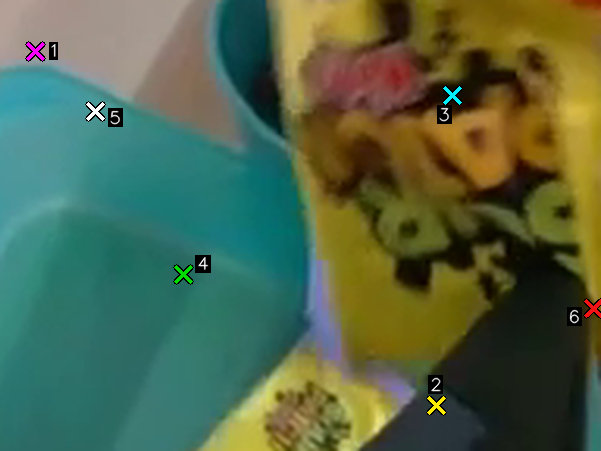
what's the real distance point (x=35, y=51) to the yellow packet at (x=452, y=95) 26.0 cm
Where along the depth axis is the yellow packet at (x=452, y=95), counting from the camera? 10.3 cm
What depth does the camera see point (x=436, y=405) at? 7.2 cm
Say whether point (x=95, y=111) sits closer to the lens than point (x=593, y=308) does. no
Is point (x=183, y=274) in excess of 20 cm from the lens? yes
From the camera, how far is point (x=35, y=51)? 34.1 cm
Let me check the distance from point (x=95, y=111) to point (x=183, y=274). 6.6 cm
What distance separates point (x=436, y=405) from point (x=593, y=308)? 2.6 cm
